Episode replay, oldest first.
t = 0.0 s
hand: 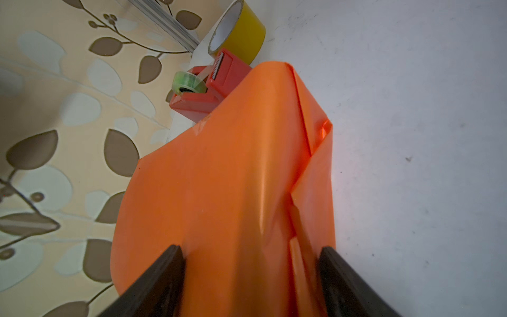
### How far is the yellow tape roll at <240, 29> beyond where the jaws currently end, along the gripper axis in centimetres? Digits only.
24.0

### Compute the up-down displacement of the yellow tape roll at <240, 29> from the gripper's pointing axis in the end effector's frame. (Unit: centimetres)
up: 12.8

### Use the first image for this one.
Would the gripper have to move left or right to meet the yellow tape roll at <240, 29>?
left

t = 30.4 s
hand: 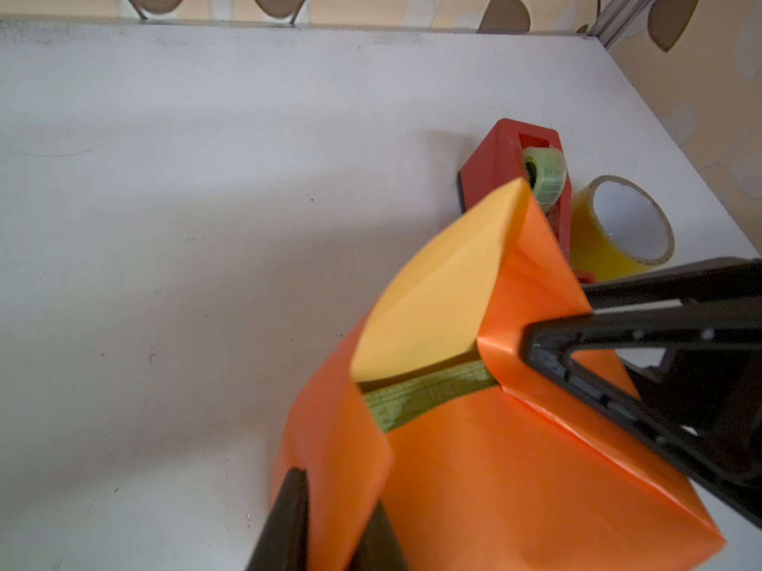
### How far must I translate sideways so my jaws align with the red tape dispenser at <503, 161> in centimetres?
right: 14.4

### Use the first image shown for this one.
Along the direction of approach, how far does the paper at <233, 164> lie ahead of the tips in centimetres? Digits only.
1.8

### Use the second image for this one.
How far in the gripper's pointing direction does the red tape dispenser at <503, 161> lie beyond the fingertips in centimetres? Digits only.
23.1

